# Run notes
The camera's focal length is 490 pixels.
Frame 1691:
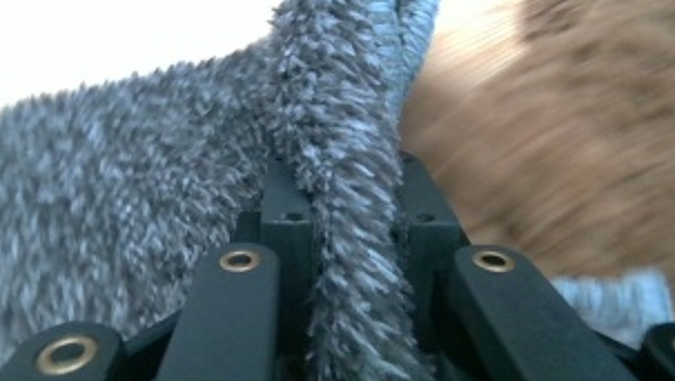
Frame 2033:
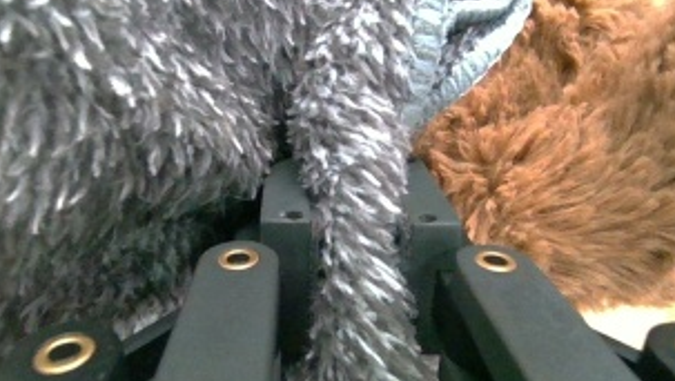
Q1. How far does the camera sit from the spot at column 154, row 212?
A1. 9.1cm

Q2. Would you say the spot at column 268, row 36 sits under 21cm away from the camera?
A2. yes

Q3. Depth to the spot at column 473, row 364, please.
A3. 7.4cm

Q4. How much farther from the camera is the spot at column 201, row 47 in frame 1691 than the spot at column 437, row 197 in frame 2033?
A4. 19.3cm

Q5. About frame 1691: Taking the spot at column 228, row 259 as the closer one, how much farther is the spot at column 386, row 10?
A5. 4.0cm

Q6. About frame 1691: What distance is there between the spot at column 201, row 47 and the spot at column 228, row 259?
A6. 23.9cm

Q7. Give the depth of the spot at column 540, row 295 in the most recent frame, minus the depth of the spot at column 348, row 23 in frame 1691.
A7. -4.1cm

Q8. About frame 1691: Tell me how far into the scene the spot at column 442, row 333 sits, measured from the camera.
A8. 8.2cm

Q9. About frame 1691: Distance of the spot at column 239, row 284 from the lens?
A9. 7.1cm

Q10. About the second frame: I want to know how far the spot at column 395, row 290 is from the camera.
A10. 8.4cm

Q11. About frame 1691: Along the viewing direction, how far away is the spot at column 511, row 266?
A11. 7.7cm

